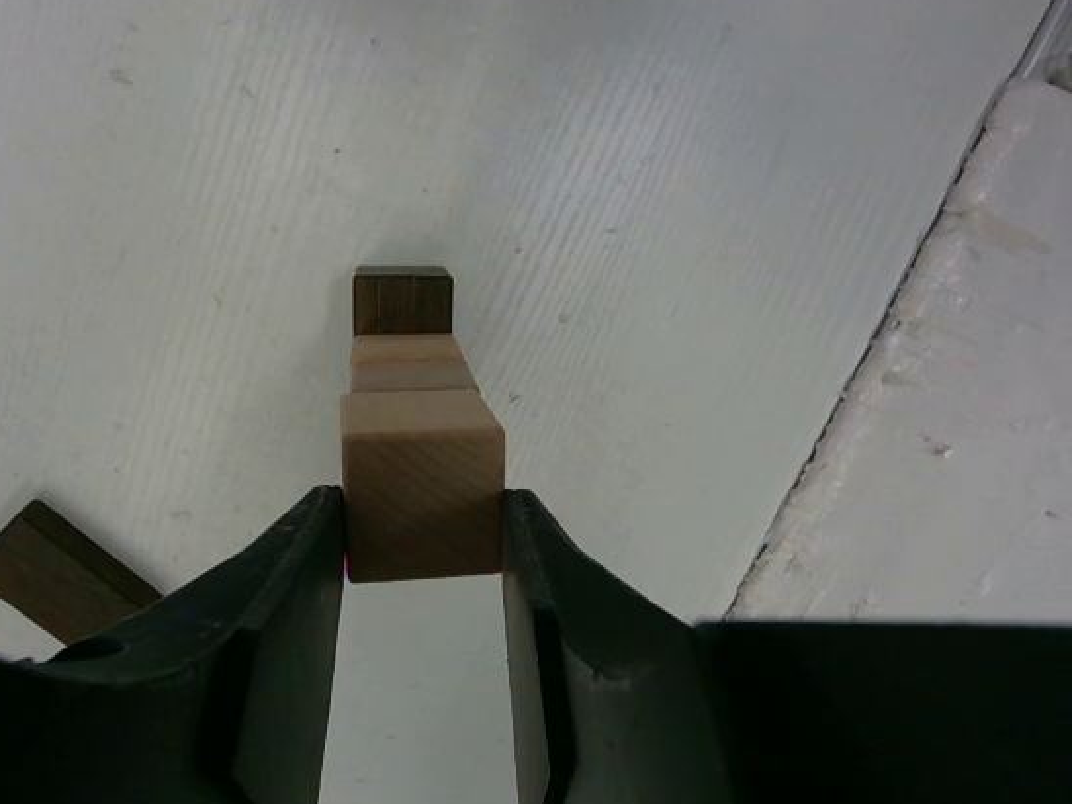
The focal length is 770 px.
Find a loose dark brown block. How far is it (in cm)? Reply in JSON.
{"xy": [51, 568], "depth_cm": 25.8}
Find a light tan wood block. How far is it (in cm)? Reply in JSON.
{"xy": [423, 480], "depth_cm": 14.2}
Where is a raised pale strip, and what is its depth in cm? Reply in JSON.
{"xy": [975, 450], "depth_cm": 28.6}
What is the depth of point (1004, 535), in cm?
29.6
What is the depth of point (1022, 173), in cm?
26.1
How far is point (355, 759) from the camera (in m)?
0.304
